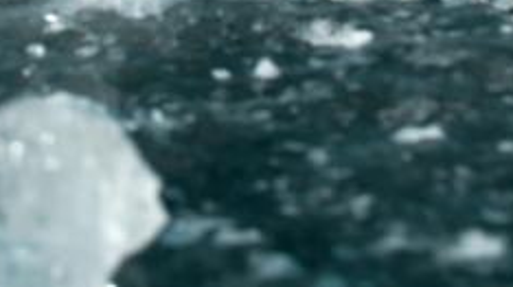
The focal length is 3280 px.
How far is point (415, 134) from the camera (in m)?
1.331
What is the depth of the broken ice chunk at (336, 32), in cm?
142.4
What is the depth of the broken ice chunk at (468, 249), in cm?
125.5
